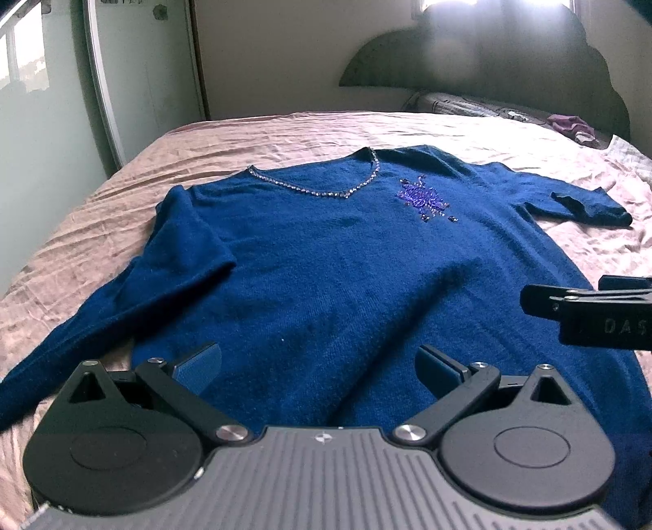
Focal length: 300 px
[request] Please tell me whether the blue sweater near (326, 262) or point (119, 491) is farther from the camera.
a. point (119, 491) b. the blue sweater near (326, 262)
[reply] b
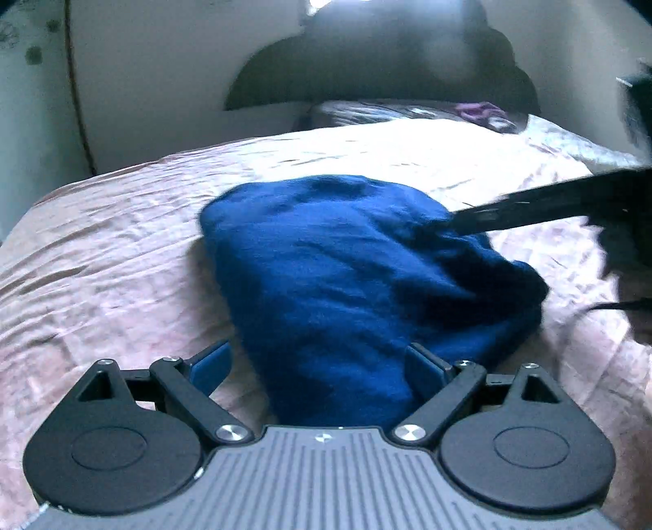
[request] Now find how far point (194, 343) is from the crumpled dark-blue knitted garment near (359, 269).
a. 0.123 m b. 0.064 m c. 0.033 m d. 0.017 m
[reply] a
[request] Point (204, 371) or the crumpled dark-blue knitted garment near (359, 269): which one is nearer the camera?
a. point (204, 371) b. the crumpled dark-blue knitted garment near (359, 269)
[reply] a
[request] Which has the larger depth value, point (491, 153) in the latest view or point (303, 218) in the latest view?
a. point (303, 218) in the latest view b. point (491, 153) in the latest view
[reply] b
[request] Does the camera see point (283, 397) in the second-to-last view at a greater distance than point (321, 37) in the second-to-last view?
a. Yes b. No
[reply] b
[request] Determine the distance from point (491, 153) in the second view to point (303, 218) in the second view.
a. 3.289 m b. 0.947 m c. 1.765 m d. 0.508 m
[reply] d
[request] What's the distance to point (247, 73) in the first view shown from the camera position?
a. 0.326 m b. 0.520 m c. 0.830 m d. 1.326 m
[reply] d
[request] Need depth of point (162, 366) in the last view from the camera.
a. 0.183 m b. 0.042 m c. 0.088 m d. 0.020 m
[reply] c
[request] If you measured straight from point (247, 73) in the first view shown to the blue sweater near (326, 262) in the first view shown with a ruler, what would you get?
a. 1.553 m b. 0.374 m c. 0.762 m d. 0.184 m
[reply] a
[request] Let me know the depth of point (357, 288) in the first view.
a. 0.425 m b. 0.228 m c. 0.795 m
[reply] b
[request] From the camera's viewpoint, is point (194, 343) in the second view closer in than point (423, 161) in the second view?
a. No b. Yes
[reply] b
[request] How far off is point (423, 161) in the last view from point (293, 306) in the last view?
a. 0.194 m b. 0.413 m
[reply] b
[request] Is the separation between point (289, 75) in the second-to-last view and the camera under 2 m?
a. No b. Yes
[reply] b
